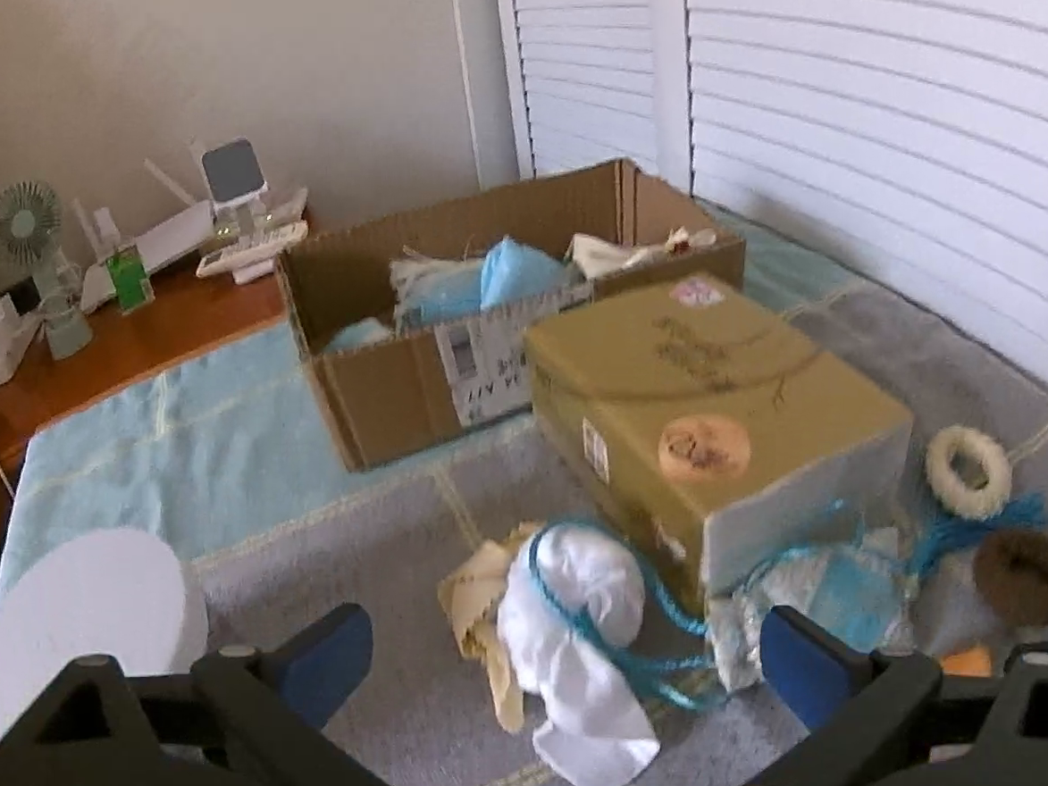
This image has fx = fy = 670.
Input: How long would a straight line from the brown scrunchie at (1028, 574) to the white scrunchie at (968, 502) be? A rough figure will do. Say it as you would aloud.
Output: four centimetres
Input: Guess how far the cardboard box at (716, 433) is from the lens. A rough figure will do. Say it as you would aloud.
Output: twenty-one centimetres
Input: Tell me if the cardboard box at (716, 433) would slide into a 4.8 centimetres opening without touching the sides. Yes or no?
Output: no
